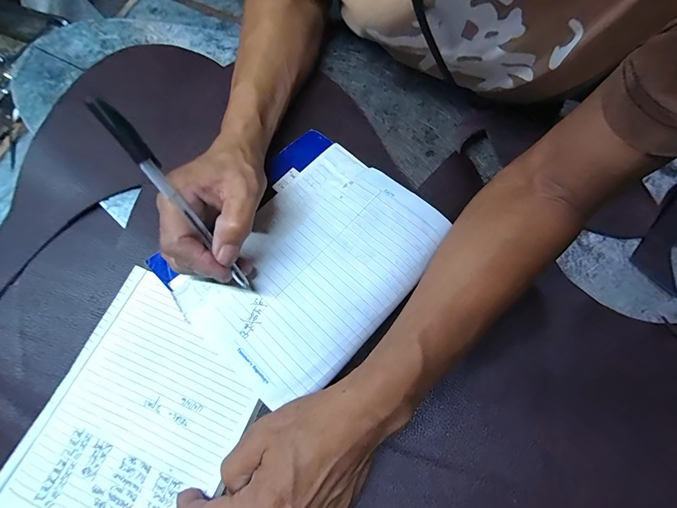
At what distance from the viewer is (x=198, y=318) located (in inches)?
10.45

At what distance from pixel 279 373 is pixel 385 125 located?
278mm

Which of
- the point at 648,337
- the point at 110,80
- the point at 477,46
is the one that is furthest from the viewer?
the point at 110,80

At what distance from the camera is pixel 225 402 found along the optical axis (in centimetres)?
25.1

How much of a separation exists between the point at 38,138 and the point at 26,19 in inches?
10.43

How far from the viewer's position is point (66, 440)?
237mm

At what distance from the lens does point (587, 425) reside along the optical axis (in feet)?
0.821

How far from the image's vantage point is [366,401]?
20.9 centimetres

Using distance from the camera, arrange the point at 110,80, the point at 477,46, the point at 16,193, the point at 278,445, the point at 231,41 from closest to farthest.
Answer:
the point at 278,445
the point at 477,46
the point at 16,193
the point at 110,80
the point at 231,41

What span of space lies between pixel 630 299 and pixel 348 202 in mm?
264

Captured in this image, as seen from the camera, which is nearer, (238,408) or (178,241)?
(178,241)

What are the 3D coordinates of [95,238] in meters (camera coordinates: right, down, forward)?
(-0.230, -0.015, 0.305)

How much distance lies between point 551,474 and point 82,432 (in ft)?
1.146

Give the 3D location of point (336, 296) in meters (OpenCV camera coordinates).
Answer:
(-0.002, 0.035, 0.266)

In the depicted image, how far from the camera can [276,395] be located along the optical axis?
242mm

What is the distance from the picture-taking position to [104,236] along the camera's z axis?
30.5 centimetres

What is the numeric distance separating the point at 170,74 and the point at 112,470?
1.278 ft

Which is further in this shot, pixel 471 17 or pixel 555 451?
pixel 555 451

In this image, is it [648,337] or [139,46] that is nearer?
[648,337]

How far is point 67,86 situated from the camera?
350 mm

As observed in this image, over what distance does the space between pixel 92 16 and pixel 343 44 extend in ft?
3.227

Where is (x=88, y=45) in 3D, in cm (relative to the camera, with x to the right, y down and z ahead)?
(-28.4, -23.7, 36.7)

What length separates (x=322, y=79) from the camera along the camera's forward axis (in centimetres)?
37.7
